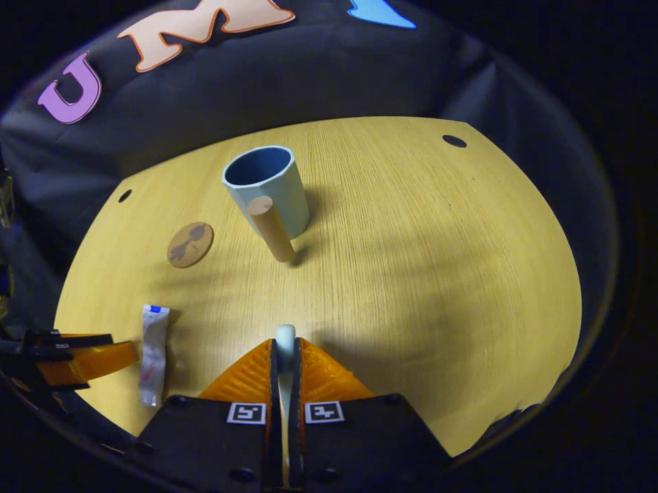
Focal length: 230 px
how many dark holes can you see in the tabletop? there are two dark holes in the tabletop.
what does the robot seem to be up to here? it seems to be tidying up small items on the table, with a thin one held in its gripper.
How far is it from the spot at pixel (285, 337) over to the cup at pixel (267, 187)? Report lengths in cm. Leave out the unit. 14.0
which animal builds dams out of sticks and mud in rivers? a beaver
Give me the depth of point (364, 342). Report lengths in cm. Leave out the unit. 18.3
I'd like the distance from the camera to point (415, 285). Report lengths in cm. Leave out the unit. 21.1
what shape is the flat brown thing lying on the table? it's round, like a disc.
